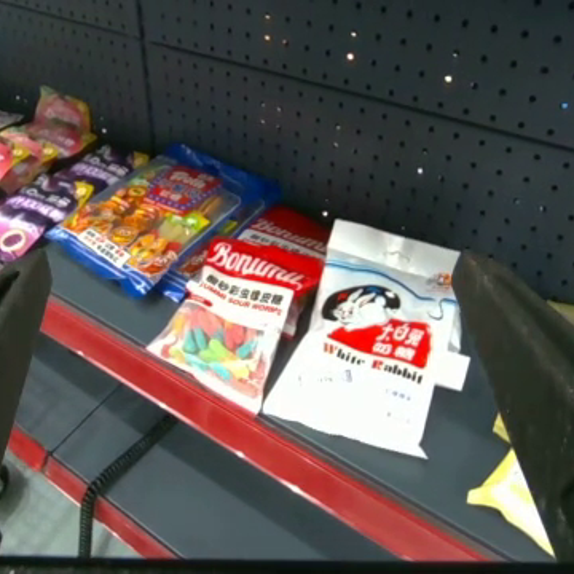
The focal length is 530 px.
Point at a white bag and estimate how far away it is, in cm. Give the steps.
Position in the image: (375, 356)
Edges: (313, 317), (466, 366)
Apparent size = sqrt((466 - 313)**2 + (366 - 317)**2) = 161 px
Actual size ~ 13.6 cm
Depth = focal length * actual size / apparent size = 530 * 13.6 / 161 = 44.8 cm
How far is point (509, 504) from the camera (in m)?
0.394
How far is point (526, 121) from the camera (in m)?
0.468
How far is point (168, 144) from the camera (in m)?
0.753
